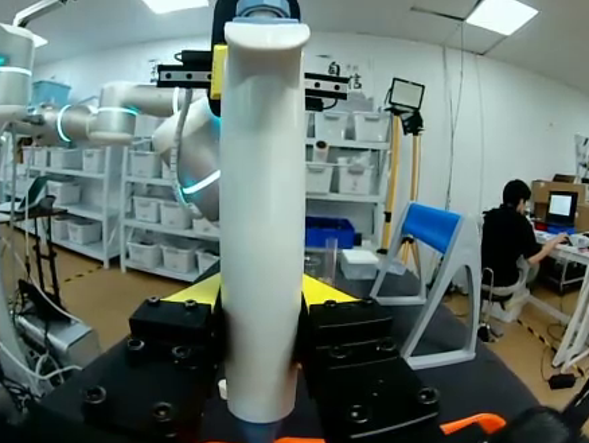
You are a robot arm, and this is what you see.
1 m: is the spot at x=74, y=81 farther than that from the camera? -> Yep.
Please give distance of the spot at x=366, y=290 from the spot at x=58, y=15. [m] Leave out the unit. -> 3.60
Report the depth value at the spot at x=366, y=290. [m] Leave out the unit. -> 0.80
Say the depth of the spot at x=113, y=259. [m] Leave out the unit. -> 2.68
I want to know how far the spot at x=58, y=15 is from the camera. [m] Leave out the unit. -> 1.58
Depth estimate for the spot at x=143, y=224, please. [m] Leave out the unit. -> 2.35
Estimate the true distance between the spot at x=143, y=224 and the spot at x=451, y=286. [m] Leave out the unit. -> 3.12
